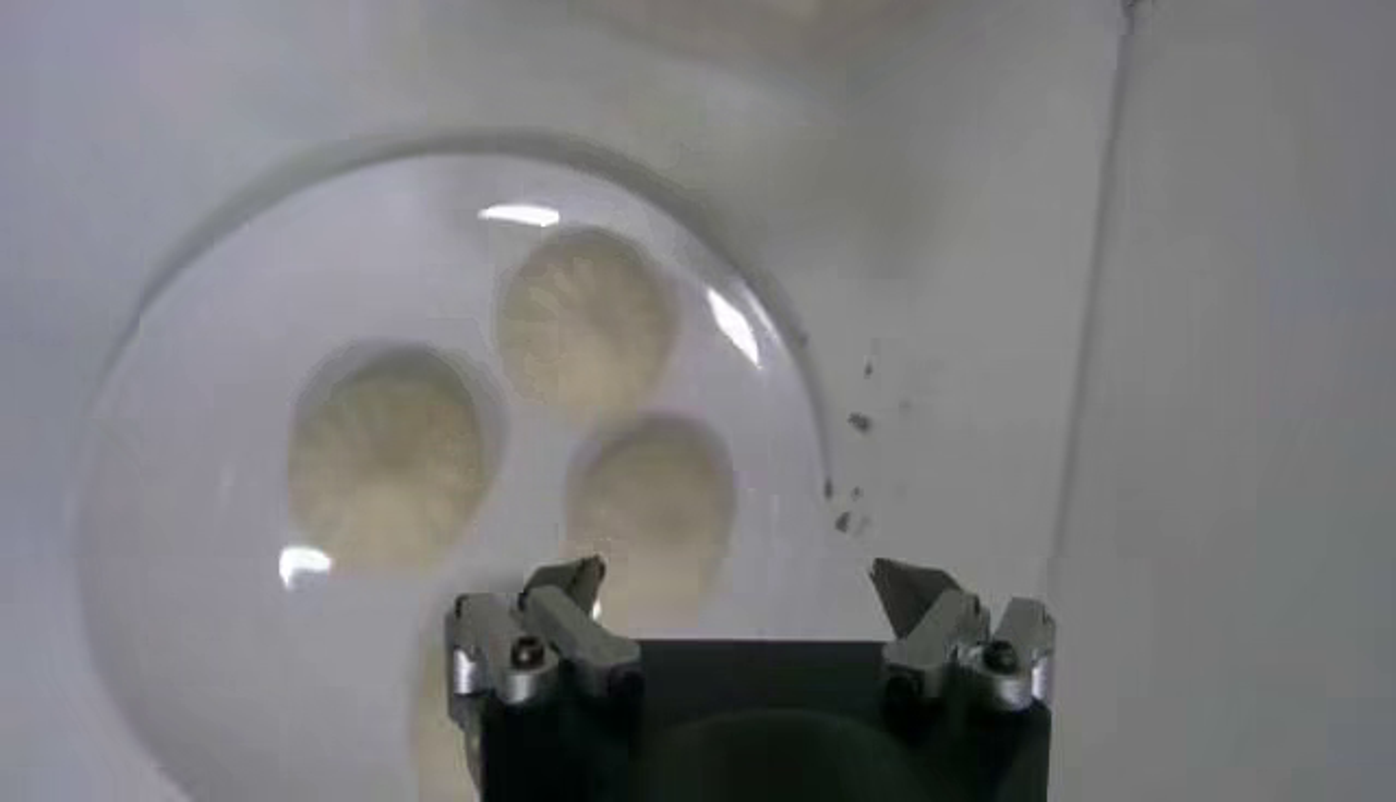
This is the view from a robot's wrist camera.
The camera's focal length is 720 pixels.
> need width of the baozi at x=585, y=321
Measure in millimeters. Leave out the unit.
83
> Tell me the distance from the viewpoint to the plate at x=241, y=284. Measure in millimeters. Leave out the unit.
284
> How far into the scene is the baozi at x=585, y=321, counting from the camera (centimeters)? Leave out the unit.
33.5
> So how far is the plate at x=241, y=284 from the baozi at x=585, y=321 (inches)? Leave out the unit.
5.5
